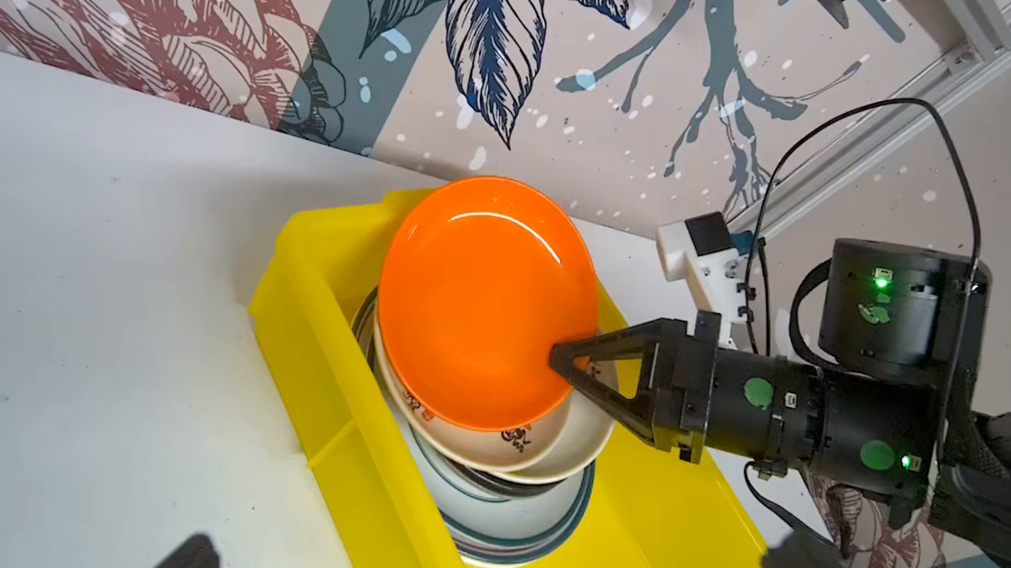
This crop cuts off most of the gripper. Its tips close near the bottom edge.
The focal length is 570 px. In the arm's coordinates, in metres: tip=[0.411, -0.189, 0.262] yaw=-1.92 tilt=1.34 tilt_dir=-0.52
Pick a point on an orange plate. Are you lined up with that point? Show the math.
Orange plate: at (489, 282)
Spot straight below the gripper: below the image
Offset right in the image ≈ 0.113 m
Offset up in the image ≈ 0.235 m
Image right, in the arm's axes = (cos(yaw), sin(yaw)) = (cos(-1.92), sin(-1.92)) = (-0.342, -0.940)
Image up, in the arm's axes = (-sin(yaw), cos(yaw)) = (0.940, -0.342)
Move = offset right × image right + offset up × image up = 0.113 × (-0.342, -0.940) + 0.235 × (0.940, -0.342) = (0.182, -0.187) m
Goal = tip + move = (0.411, -0.189) + (0.182, -0.187) = (0.593, -0.376) m
Length of the move = √(0.182² + (-0.187)²) = 0.261 m
Lined up (within 0.02 m)? 0.261 ≥ 0.02, so no
